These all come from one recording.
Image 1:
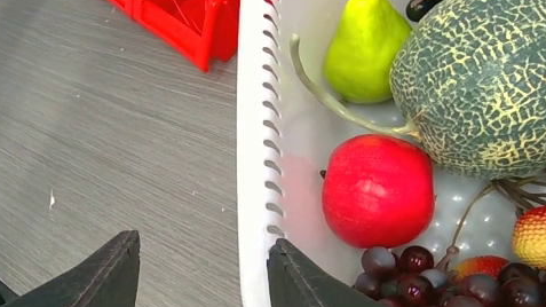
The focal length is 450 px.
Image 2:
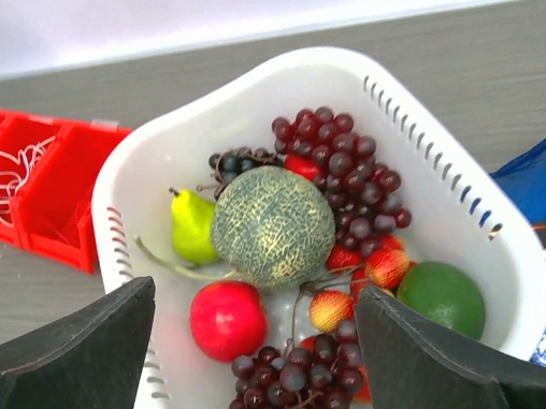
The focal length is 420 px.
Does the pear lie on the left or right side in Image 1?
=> right
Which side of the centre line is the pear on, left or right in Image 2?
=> left
